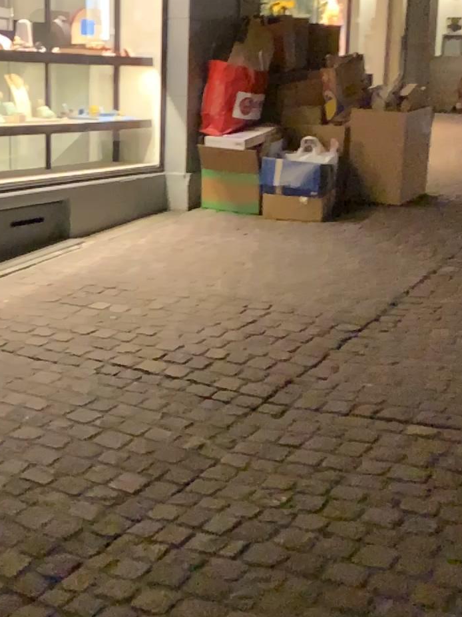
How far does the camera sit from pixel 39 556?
8.96ft

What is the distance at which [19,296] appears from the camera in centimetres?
485

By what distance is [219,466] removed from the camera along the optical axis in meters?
3.21

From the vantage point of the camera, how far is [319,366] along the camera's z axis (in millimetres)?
4019

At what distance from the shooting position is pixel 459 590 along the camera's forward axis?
246cm

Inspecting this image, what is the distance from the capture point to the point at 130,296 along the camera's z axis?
485 centimetres

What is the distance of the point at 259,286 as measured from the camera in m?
5.00

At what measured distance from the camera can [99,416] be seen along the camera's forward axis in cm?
360

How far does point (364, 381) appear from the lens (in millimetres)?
3850
